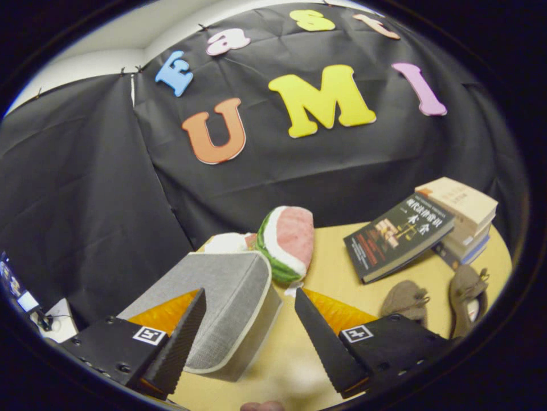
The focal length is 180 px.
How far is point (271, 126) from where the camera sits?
67.4 cm

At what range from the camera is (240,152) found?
74.6 cm

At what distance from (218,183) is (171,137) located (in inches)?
15.52

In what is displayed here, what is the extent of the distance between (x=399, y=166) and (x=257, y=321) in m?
0.740

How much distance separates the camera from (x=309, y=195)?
0.737 meters

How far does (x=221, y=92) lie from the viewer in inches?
26.00

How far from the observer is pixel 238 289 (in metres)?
0.240

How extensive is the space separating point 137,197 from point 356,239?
0.982 meters

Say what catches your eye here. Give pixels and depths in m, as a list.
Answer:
- watermelon-slice plush (288,242): 0.420 m
- yellow table (331,257): 0.490 m
- grey fabric storage box (221,302): 0.212 m
- dark book (396,234): 0.362 m

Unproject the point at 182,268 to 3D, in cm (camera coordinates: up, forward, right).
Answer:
(-15.1, 32.7, -18.7)

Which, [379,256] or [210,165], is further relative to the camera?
[210,165]

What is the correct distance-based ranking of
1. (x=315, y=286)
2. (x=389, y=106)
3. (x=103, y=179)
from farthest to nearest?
(x=103, y=179) > (x=389, y=106) > (x=315, y=286)

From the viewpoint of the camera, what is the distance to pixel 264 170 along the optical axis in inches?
29.48

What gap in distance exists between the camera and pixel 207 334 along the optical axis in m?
0.158

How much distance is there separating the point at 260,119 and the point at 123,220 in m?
0.843

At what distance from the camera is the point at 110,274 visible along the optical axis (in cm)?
56.7

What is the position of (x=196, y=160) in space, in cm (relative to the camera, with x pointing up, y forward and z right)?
(25.1, 81.0, -36.6)

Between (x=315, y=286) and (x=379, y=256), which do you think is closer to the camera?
(x=379, y=256)
